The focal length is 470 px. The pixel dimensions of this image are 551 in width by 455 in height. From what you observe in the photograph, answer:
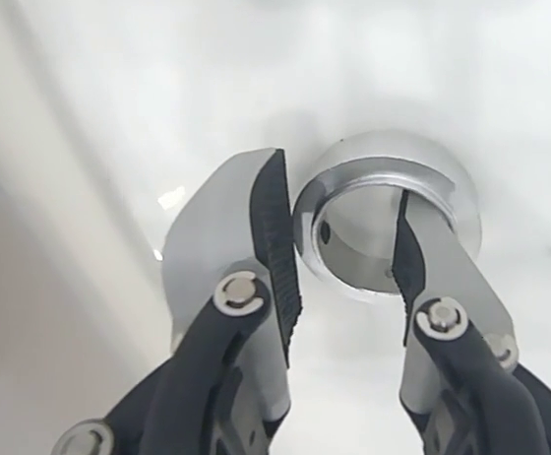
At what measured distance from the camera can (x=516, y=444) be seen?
0.216 feet

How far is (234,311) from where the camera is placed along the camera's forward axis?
3.45 inches

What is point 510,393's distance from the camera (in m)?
0.07

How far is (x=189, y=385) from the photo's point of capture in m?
0.08

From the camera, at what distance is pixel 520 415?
0.07 metres

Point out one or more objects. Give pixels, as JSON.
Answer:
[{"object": "metal ring", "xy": [445, 178]}]

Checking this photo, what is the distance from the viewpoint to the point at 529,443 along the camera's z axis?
66 millimetres
